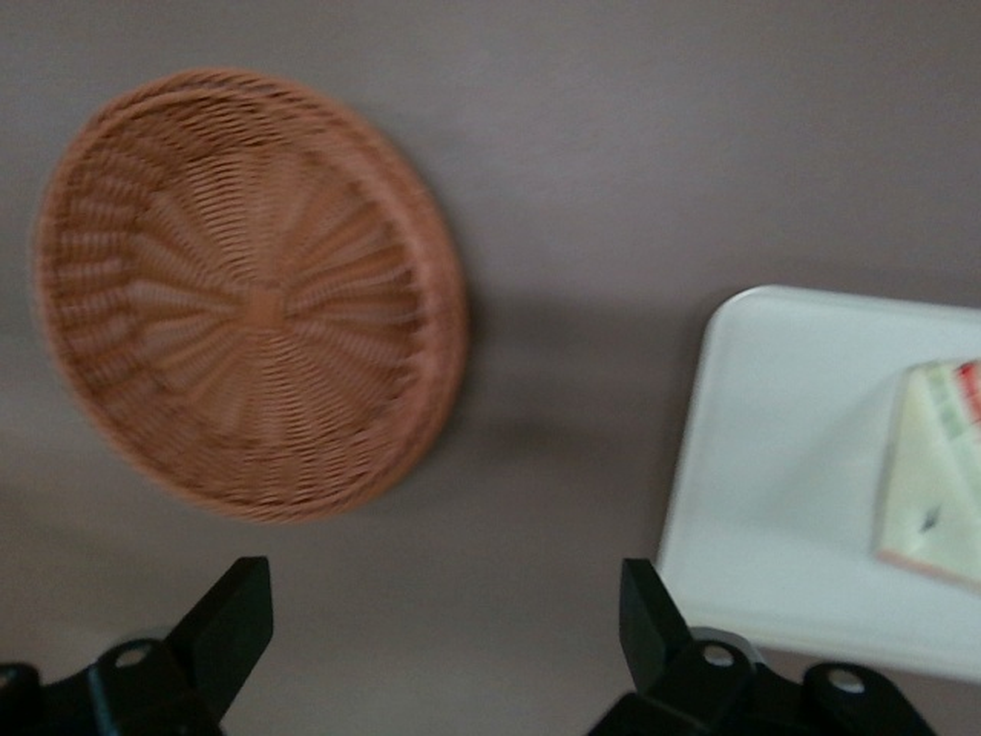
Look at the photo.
The basket located at (246, 292) is the target; the vertical direction the tray located at (765, 505) needs to travel in the image is up.
The sandwich is placed, relative to the tray located at (765, 505), to the right in this shot.
If the robot picked up the basket located at (246, 292), it would carry it to the sandwich by moving it to the right in the frame.
Looking at the image, the sandwich is positioned relative to the basket located at (246, 292) in this vertical direction: down.
